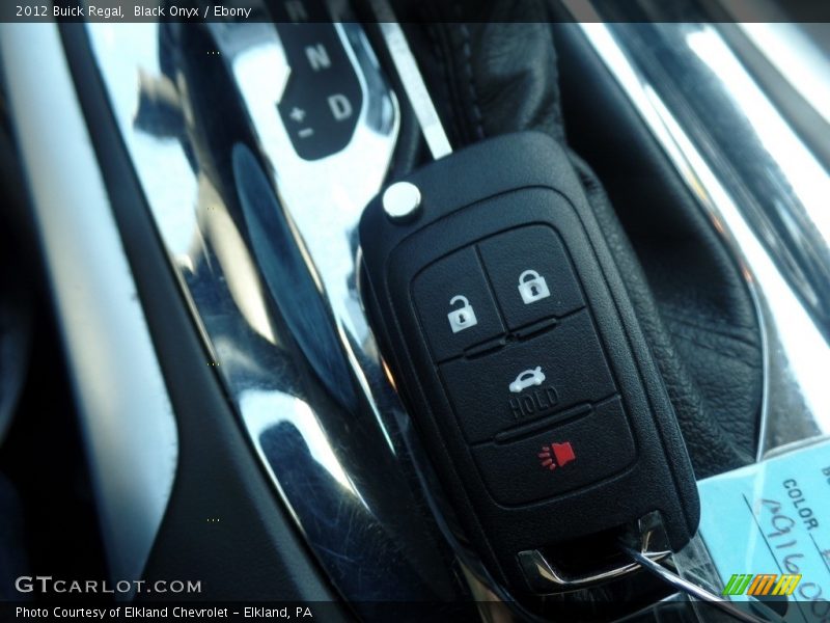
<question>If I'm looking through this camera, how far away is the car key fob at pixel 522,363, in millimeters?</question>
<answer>178 mm</answer>
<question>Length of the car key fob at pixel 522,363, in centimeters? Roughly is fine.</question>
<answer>7 cm</answer>
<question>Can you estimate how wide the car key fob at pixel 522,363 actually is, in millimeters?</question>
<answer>37 mm</answer>
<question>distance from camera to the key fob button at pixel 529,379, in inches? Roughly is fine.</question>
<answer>7 in</answer>
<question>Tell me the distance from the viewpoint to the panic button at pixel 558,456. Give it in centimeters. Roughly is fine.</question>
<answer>18 cm</answer>
